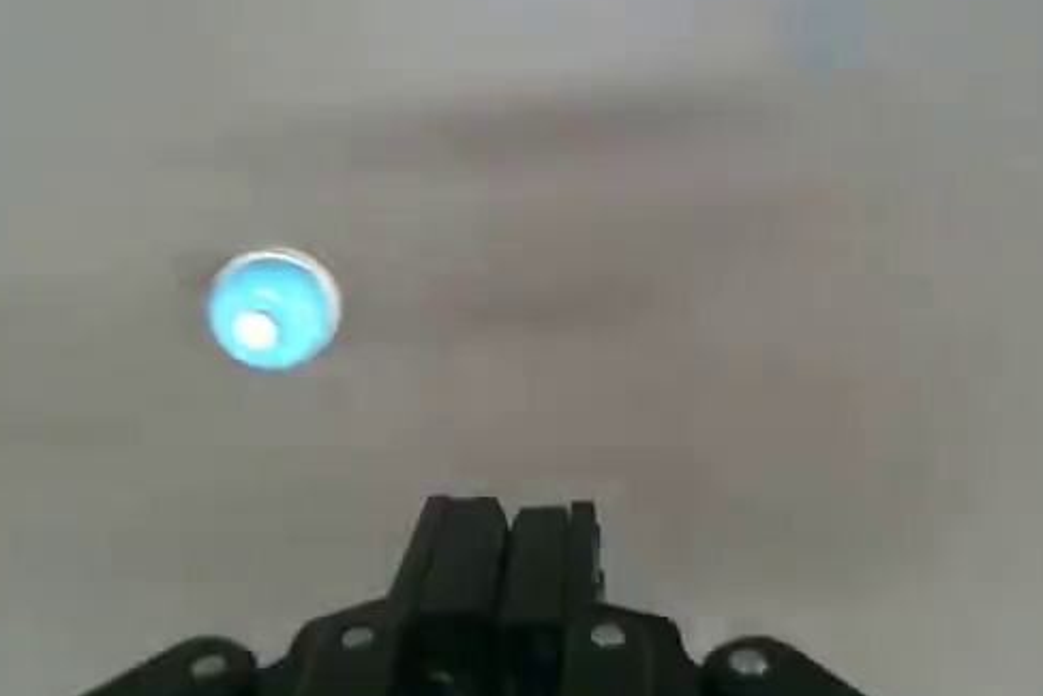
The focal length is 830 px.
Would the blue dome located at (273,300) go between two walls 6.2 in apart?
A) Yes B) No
A) Yes
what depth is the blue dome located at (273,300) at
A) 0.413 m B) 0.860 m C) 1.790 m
A) 0.413 m
